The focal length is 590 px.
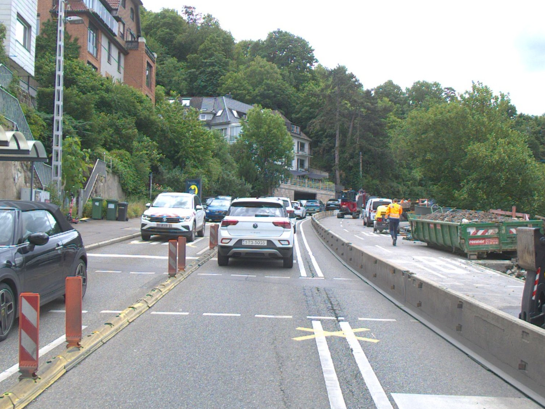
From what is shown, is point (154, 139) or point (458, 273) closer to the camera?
point (458, 273)

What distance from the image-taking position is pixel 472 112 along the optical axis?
39356 mm

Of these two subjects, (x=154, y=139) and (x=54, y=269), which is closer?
(x=54, y=269)

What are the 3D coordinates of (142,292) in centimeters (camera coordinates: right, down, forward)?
(-210, 137, 955)

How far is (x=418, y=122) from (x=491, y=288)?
31.7 meters

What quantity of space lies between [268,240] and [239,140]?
63.5 m

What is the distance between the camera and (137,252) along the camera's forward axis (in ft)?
53.8

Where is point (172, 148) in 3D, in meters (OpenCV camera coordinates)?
(-8.52, -4.59, 50.07)

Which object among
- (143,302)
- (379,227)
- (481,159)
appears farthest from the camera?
(481,159)

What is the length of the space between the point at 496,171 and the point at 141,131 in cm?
2670

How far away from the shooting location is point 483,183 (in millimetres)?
36928

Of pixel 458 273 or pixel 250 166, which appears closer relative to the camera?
pixel 458 273

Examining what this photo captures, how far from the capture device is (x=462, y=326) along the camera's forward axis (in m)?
6.45

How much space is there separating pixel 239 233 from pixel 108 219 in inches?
748

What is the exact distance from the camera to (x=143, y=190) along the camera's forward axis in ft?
134

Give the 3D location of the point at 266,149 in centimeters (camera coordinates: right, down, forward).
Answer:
(-77, -668, 7447)

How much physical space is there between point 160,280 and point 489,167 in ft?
98.3

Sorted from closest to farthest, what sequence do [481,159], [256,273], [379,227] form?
[256,273] → [379,227] → [481,159]

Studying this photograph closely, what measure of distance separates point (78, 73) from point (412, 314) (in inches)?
1571

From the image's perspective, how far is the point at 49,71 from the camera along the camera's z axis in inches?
1666

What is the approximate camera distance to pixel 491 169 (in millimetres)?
37398

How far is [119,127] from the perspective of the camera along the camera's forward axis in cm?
4168

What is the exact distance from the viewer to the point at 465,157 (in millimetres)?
39546
